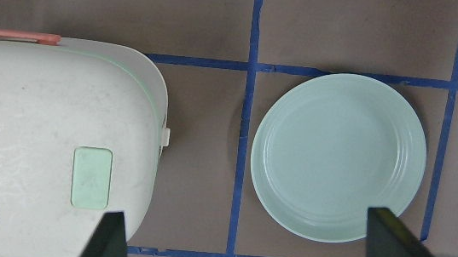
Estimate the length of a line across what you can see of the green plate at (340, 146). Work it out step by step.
Actual size: about 20.3 cm
Edge pixels: (262, 204), (412, 109)
Apparent size = sqrt((412 - 262)^2 + (204 - 109)^2) = 178 px
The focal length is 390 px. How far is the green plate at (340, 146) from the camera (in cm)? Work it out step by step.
Distance = focal length * actual size / apparent size = 390 * 20.3 / 178 = 44.5 cm
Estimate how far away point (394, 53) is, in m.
0.456
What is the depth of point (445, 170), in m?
0.478
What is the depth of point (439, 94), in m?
0.464
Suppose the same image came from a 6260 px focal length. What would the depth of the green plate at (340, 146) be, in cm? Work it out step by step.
Distance = focal length * actual size / apparent size = 6260 * 20.3 / 178 = 713.9 cm
